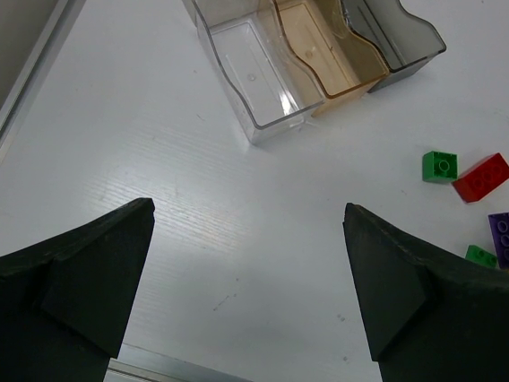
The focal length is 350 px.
To slide the square green brick at (440, 166) away from the centre of the photo, which side of it should I push, right or left?
A: right
B: left

B

If this photo were cropped to just its right half, would most of the red brick at (482, 177) survive the crop?
A: yes
B: no

A

